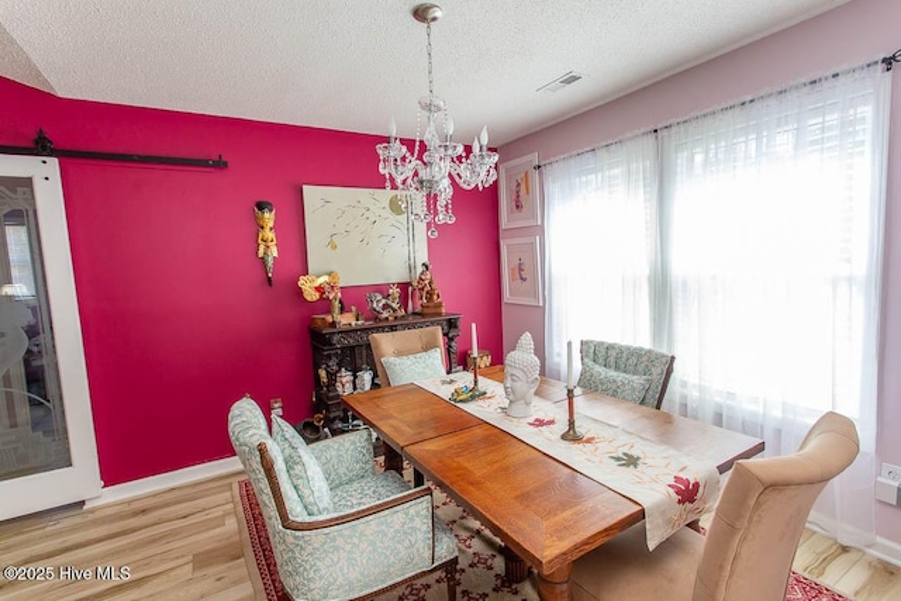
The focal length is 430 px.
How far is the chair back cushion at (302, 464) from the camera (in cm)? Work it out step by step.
Opposite edges: (275, 413), (326, 515)
True span ≈ 39.3 cm
Apparent span = √((326 - 275)² + (515 - 413)²) = 114 px
Depth = focal length × true span / apparent span = 430 × 39.3 / 114 = 148.2 cm
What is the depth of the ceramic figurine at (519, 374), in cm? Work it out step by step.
Opposite edges: (525, 331), (525, 417)
True span ≈ 37.1 cm
Apparent span = 417 - 331 = 86 px
Depth = focal length × true span / apparent span = 430 × 37.1 / 86 = 185.5 cm
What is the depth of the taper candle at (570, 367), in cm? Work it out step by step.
Opposite edges: (569, 340), (570, 389)
True span ≈ 18.5 cm
Apparent span = √((570 - 569)² + (389 - 340)²) = 49 px
Depth = focal length × true span / apparent span = 430 × 18.5 / 49 = 162.3 cm
